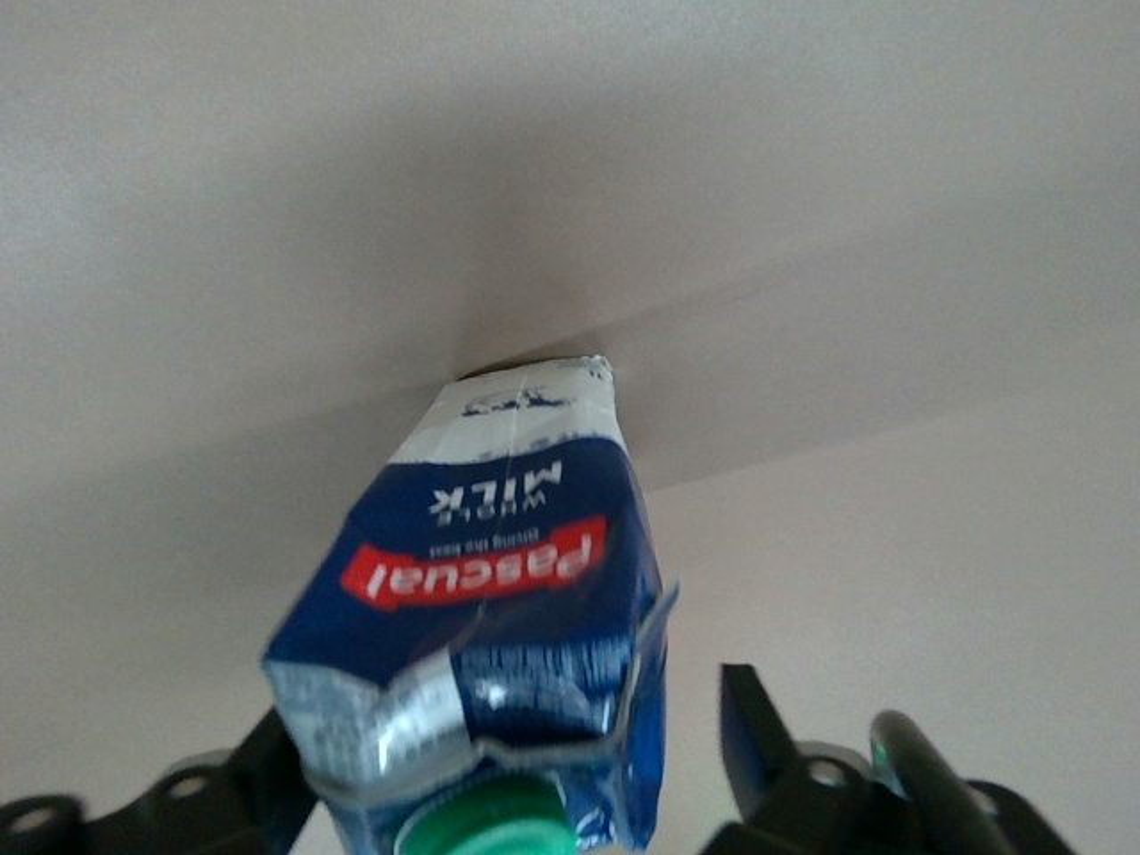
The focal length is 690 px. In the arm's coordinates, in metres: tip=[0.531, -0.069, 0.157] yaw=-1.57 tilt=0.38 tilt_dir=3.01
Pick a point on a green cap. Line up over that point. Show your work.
Green cap: at (512, 814)
Going straight down, the gripper lands at: (564, 394)
Error right in the image ≈ 0.003 m
Error up in the image ≈ 0.020 m (measured in the arm's xy plane; from this camera angle, the point appears below the landing spot)
Image right, in the arm's axes = (cos(yaw), sin(yaw)) = (cos(-1.57), sin(-1.57)) = (0.001, -1.000)
Image up, in the arm's axes = (-sin(yaw), cos(yaw)) = (1.000, 0.001)
Move = error right × image right + error up × image up = 0.003 × (0.001, -1.000) + 0.020 × (1.000, 0.001) = (0.020, -0.003) m
Target = tip + move = (0.531, -0.069) + (0.020, -0.003) = (0.551, -0.072) m
Length of the move = √(0.020² + (-0.003)²) = 0.02022 m
Lined up to begin with (within 0.02 m)? 0.02022 ≥ 0.02, so no
